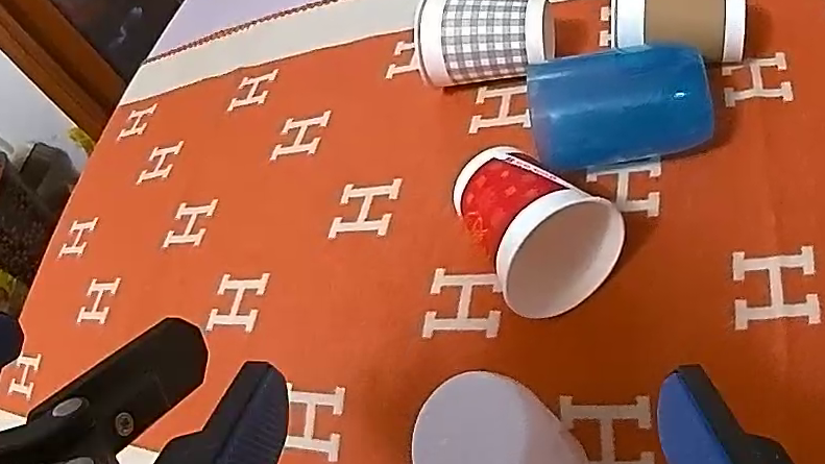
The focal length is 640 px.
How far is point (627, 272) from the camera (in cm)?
35.0
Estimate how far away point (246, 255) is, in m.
0.466
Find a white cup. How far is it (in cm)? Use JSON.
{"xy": [493, 458], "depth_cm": 22.5}
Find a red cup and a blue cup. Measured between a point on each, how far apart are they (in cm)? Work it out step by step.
Red cup: pixel (551, 237), depth: about 31.3 cm
Blue cup: pixel (603, 110), depth: about 35.2 cm
Difference in the image plane: about 7.9 cm
Depth difference = 35.2 - 31.3 = 3.9 cm
Straight-line distance = sqrt(difference in the image plane^2 + depth difference^2) = sqrt(7.9^2 + 3.9^2) = 8.8 cm
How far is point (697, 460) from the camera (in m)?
0.096
